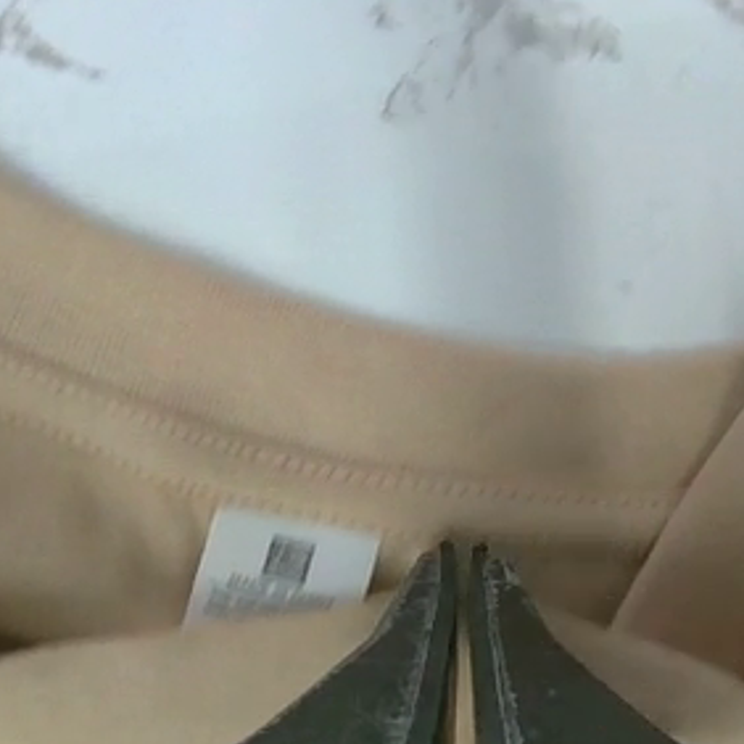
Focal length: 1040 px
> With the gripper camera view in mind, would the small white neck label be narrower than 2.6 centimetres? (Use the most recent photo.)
Yes.
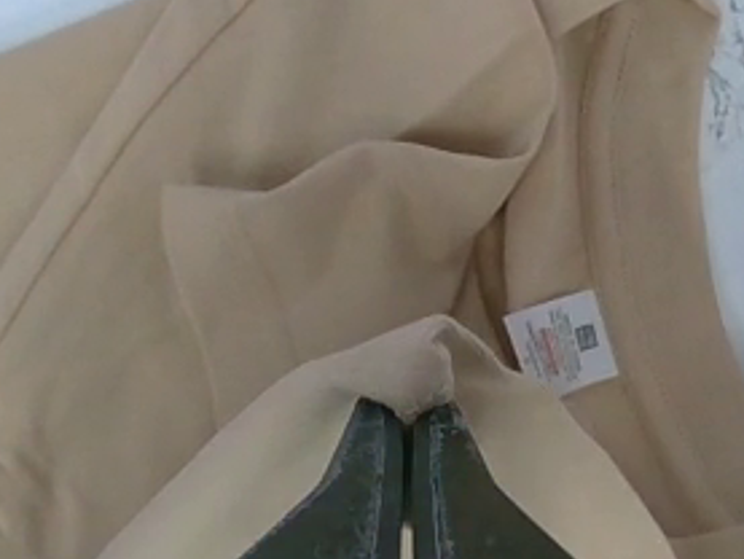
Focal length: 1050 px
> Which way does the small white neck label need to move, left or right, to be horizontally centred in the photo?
Left.
